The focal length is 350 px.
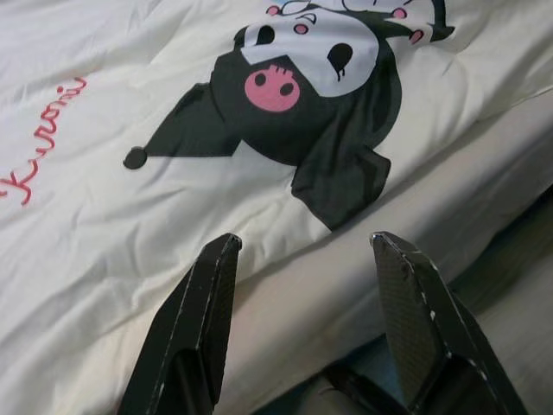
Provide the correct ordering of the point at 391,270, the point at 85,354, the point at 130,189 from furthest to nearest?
1. the point at 130,189
2. the point at 85,354
3. the point at 391,270

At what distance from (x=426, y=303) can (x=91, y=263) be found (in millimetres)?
206

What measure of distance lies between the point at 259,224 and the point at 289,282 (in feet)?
0.133

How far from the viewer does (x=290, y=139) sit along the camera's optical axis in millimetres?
240

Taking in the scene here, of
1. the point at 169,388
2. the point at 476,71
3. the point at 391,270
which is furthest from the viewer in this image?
the point at 476,71

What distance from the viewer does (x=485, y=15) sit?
28.0 centimetres

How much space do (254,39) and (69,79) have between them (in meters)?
0.185

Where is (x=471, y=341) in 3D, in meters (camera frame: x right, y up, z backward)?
(0.037, -0.025, -0.068)

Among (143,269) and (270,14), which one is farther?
(270,14)

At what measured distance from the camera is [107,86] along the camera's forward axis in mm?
313

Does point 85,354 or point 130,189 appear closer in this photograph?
point 85,354

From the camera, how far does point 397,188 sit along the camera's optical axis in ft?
0.790

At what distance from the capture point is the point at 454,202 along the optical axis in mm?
244

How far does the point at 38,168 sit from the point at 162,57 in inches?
5.47

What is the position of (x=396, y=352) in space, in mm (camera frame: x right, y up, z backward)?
(29, -35, -89)

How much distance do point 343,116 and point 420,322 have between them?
0.196 m

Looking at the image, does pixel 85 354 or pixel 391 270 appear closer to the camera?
pixel 391 270

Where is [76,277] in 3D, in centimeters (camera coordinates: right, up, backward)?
(-12.5, -4.1, -21.7)

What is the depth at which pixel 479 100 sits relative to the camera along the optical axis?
0.257 meters

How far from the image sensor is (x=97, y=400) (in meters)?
0.194

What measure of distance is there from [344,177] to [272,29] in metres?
0.147

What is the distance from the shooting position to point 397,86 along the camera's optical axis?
0.260 m

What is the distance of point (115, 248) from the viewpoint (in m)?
0.219
